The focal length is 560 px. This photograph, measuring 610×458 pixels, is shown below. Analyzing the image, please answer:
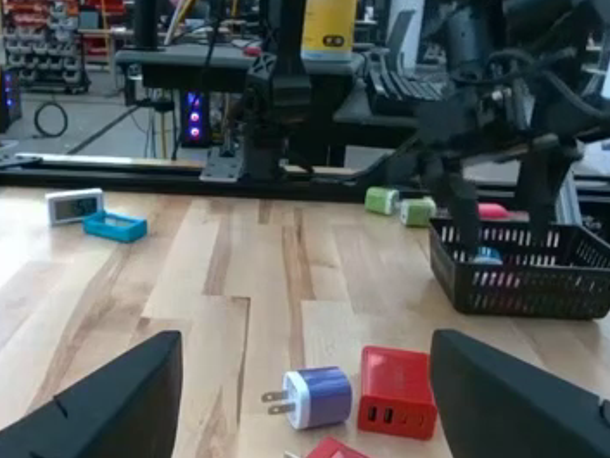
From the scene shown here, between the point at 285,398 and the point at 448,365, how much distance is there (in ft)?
0.85

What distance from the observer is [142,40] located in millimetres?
1063

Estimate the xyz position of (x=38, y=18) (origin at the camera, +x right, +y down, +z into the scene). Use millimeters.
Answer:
(-1838, -1455, 3762)

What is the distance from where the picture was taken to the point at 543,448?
0.240 feet

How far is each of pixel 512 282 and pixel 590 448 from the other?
16.83 inches

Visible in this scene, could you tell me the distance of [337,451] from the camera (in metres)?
0.28

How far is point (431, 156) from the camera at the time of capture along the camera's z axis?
19.42 inches

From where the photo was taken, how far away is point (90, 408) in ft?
0.23

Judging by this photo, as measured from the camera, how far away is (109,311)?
1.405 ft

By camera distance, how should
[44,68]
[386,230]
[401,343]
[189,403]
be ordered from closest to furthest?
[189,403] → [401,343] → [386,230] → [44,68]

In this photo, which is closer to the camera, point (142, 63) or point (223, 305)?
point (223, 305)

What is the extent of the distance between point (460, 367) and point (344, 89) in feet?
3.24

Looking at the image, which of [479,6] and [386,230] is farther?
[386,230]

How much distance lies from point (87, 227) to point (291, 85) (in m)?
0.29

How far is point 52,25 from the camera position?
12.355ft

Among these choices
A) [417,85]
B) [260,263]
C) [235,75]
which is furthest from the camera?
[417,85]

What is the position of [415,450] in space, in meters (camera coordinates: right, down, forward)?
(0.063, 0.127, 0.322)

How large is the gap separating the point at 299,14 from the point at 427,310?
15.06 inches

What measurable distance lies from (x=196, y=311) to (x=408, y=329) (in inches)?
6.68

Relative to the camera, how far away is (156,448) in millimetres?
83

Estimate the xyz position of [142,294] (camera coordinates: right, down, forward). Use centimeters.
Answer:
(-13.8, 5.6, 46.2)

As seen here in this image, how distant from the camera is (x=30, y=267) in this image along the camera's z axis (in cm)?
48.8

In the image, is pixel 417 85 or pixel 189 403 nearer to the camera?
pixel 189 403
